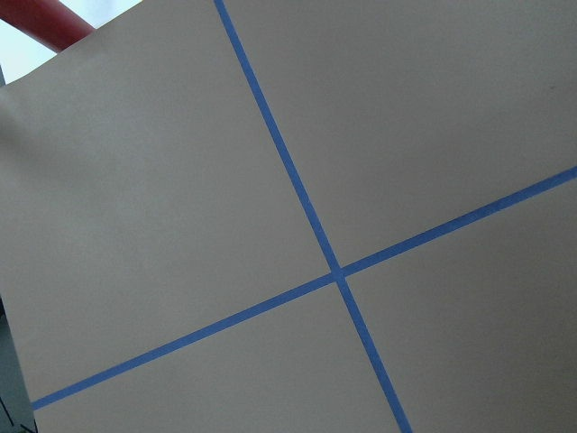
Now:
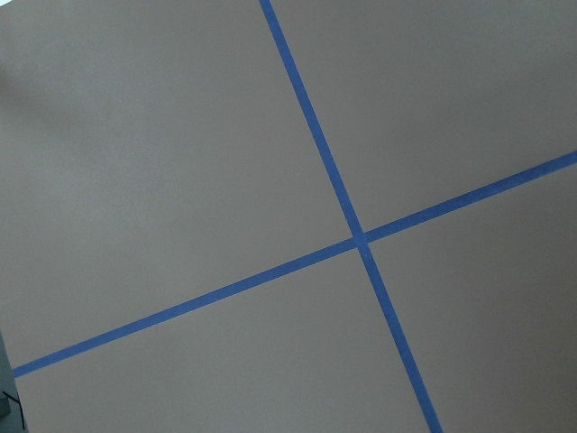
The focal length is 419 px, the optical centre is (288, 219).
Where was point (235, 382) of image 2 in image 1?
[231, 409]
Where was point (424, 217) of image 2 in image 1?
[393, 253]
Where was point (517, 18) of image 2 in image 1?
[465, 74]
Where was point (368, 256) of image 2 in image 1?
[345, 289]
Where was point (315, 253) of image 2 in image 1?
[299, 287]
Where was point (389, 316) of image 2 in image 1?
[366, 343]
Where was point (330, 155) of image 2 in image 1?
[308, 200]
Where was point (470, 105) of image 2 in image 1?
[428, 151]
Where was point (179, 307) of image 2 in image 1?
[180, 340]
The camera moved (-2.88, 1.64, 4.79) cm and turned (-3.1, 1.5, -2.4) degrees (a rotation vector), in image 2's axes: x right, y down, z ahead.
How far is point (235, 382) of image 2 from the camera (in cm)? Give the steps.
In image 1: (231, 409)
Lens distortion: small
With the camera's turn undone = (231, 409) rotated by (3.1, -1.5, 2.4) degrees = (214, 380)
Parallax in x = 214 − 235 = -21 px
Pixels from centre = 214 − 288 = -74 px
Depth = (focal length × move right − pixels from centre × move ahead) ÷ parallax = (419 × (-2.88) − (-74) × 4.79) ÷ (-21) = (-1206.72 − (-354.46)) ÷ (-21) = -852.26 ÷ (-21) = 40.6 cm
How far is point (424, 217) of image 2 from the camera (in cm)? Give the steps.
In image 1: (393, 253)
Lens distortion: small
With the camera's turn undone = (393, 253) rotated by (3.1, -1.5, 2.4) degrees = (380, 234)
Parallax in x = 380 − 424 = -44 px
Pixels from centre = 380 − 288 = 92 px
Depth = (focal length × move right − pixels from centre × move ahead) ÷ parallax = (419 × (-2.88) − 92 × 4.79) ÷ (-44) = (-1206.72 − 440.68) ÷ (-44) = -1647.4 ÷ (-44) = 37.4 cm
